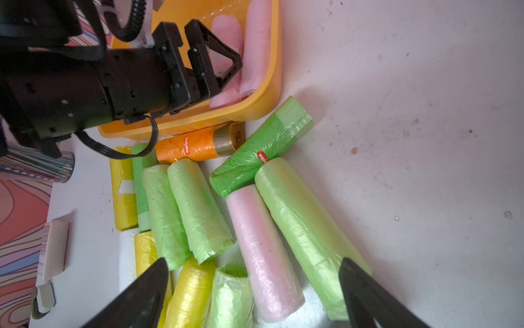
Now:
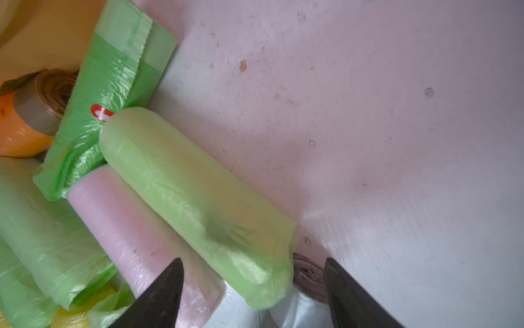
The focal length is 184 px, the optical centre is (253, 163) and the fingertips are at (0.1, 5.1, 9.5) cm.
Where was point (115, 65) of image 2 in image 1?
[280, 133]
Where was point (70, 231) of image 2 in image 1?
[213, 215]
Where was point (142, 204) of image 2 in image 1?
[268, 218]
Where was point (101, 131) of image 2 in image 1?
[261, 168]
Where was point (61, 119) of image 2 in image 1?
[235, 151]
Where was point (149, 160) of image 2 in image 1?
[288, 195]
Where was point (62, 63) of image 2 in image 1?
[242, 119]
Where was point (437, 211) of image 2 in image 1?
out of view
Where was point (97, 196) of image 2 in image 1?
[245, 202]
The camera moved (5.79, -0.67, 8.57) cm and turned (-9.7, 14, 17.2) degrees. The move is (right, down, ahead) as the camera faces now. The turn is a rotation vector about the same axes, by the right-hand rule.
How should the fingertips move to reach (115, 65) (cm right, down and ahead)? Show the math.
Same point in image 1: (280, 133)
Lens distortion: small
Without the rotation = (280, 133) rotated by (9.7, -14, -17.2) degrees = (220, 100)
Shift in x = 220 - 115 = 105 px
Pixels from centre = 220 - 253 = -33 px
Depth = (focal length · move right - pixels from centre · move ahead) / shift = (184 · 5.79 - (-33) · 8.57) / 105 = (1065.36 - (-282.81)) / 105 = 1348.17 / 105 = 12.8 cm
Right of the camera ≈ -9.6 cm
Down from the camera ≈ -6.4 cm
Offset = (right, down, depth) - fingertips = (-9.6, -6.4, 12.8) - (0.1, 5.1, 9.5) = (-9.7, -11.5, 3.3) cm
If I closed now, would that point be between the fingertips? no
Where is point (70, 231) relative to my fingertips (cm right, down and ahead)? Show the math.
Same point in image 1: (213, 215)
Lens distortion: small
Without the rotation = (213, 215) rotated by (9.7, -14, -17.2) degrees = (179, 202)
Shift in x = 179 - 70 = 109 px
Pixels from centre = 179 - 253 = -74 px
Depth = (focal length · move right - pixels from centre · move ahead) / shift = (184 · 5.79 - (-74) · 8.57) / 109 = (1065.36 - (-634.18)) / 109 = 1699.54 / 109 = 15.6 cm
Right of the camera ≈ -15.5 cm
Down from the camera ≈ 5.4 cm
Offset = (right, down, depth) - fingertips = (-15.5, 5.4, 15.6) - (0.1, 5.1, 9.5) = (-15.6, 0.3, 6.1) cm
If I closed now, would that point be between the fingertips? no
